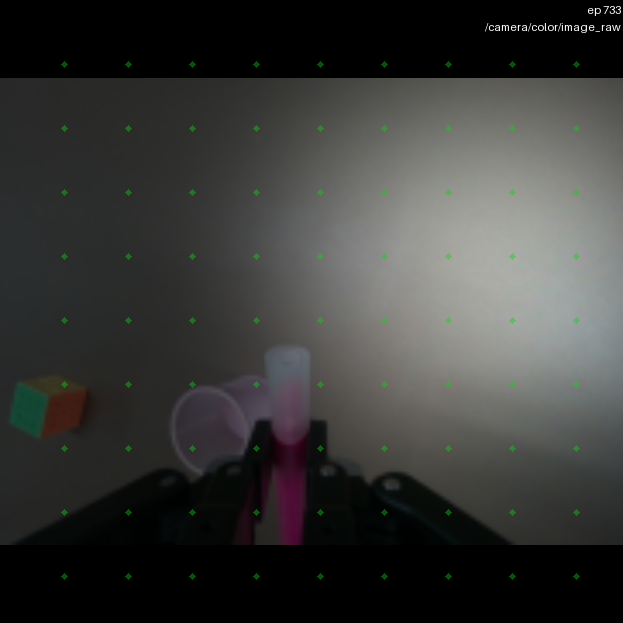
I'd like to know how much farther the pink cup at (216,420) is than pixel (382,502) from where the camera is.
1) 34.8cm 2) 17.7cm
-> 1
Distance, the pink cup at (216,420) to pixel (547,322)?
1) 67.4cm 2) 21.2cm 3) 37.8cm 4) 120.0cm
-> 3
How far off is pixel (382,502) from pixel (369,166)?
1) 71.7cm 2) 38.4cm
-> 2
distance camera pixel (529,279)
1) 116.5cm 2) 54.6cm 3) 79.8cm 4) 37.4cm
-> 4
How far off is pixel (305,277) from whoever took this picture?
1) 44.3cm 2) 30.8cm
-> 1
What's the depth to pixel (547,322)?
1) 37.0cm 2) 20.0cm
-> 1
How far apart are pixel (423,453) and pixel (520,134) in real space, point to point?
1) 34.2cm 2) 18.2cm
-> 1
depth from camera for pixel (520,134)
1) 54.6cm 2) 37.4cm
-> 2
